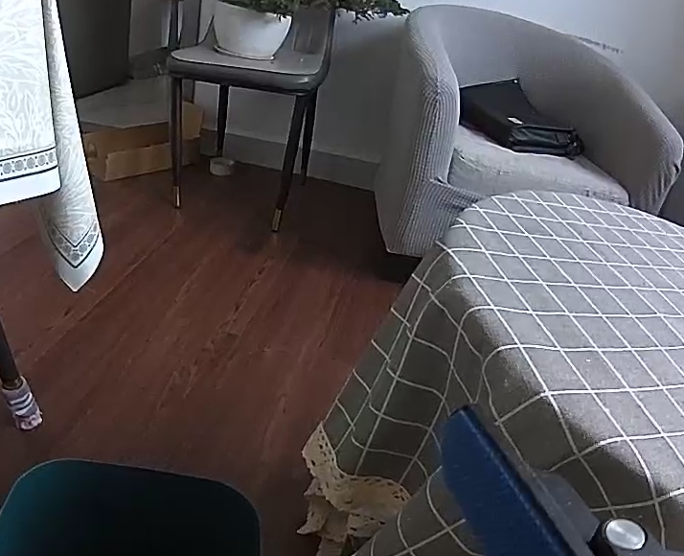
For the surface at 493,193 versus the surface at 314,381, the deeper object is the surface at 493,193.
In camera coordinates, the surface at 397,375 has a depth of 16.8 inches.
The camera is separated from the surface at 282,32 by 60.5 inches.
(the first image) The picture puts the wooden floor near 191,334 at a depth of 45.0 inches.
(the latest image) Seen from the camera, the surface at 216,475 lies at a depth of 33.4 inches.
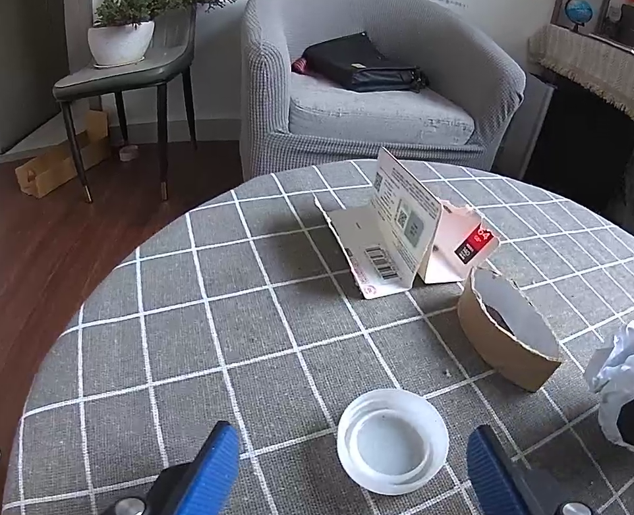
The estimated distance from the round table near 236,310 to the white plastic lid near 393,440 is 3.7 inches.
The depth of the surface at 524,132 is 53.5 inches.
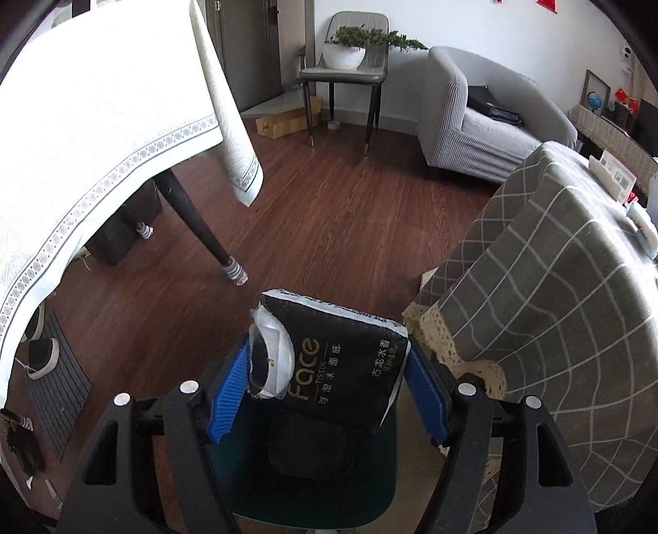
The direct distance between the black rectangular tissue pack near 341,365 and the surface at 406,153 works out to 54.3 inches.
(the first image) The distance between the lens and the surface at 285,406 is 40.2 inches.
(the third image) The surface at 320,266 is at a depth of 29.2 inches.
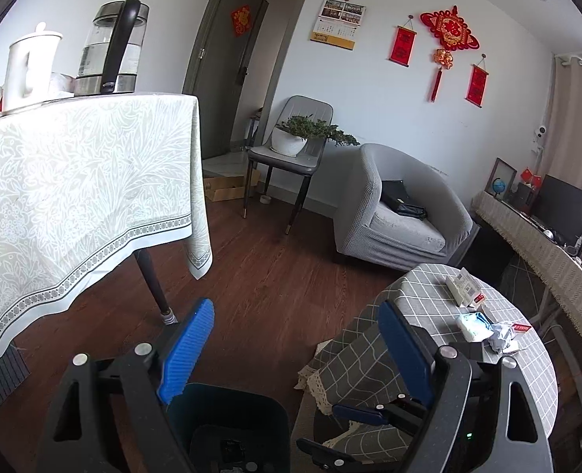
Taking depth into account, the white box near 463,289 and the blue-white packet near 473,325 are 5.2 inches apart.
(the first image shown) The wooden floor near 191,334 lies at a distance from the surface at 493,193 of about 28.5 inches.
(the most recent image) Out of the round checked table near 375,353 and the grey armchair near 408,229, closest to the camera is the round checked table.
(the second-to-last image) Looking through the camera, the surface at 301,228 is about 33.3 inches away.
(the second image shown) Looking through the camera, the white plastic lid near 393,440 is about 5.3 inches away.
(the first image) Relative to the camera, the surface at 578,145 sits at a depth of 58.1 inches.
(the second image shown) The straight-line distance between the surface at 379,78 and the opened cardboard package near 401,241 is 38.5 inches.
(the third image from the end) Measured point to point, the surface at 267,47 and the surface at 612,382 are 33.4 inches apart.
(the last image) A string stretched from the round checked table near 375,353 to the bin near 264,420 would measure 12.7 inches.
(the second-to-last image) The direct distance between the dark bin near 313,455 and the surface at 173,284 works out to 25.1 inches.
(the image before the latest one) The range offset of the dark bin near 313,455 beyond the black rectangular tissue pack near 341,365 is 12.4 inches.
